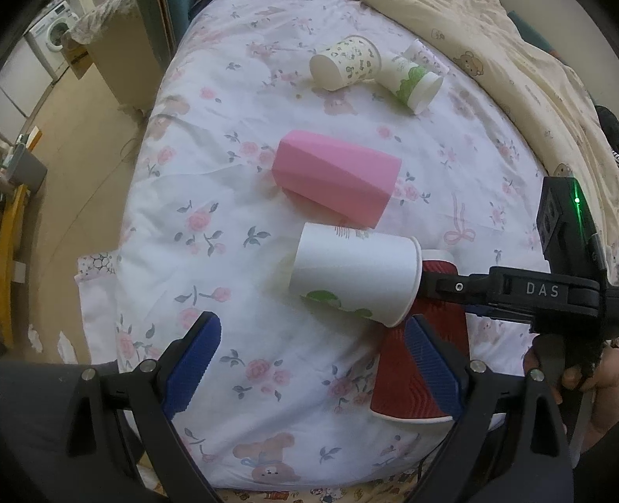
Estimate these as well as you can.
Query: Tell me how far it is between the white cup at (354, 284) and the spot at (252, 298). It may not be in the frame, in which case answer "n/a".
Result: 3.3 inches
Query: please estimate depth for the pink hexagonal cup
It may not be in the frame, in which case answer "n/a".
Result: 6.9 inches
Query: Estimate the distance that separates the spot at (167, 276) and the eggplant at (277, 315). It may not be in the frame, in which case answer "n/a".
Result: n/a
